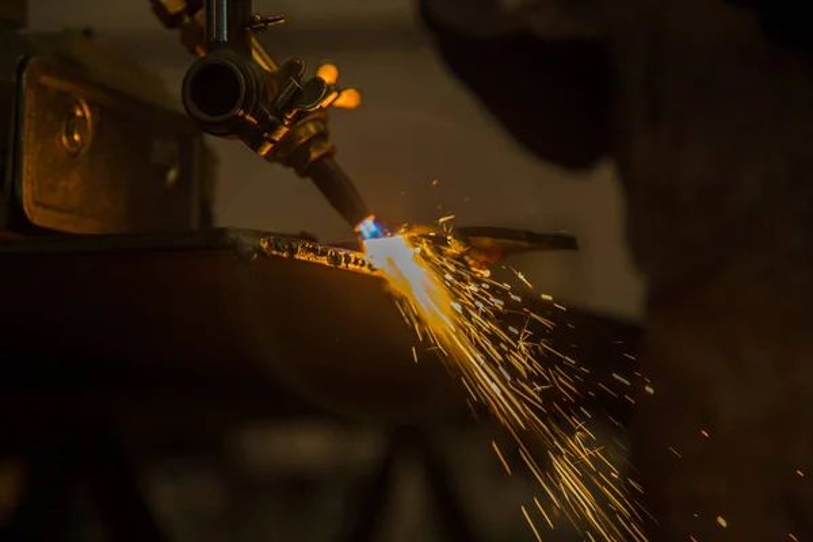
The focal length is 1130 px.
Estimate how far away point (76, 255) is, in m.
0.628
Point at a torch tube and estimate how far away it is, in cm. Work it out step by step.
Pixel: (339, 190)
Edges: (316, 160), (362, 221)
Span in the image = √((362 − 316)² + (221 − 160)²) = 76 px
Actual span ≈ 5.5 cm
Distance from the camera = focal length × actual span ÷ span in the image = 1130 × 5.5 ÷ 76 = 81.8 cm
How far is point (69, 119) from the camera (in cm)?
81.1
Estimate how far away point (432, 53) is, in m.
1.126
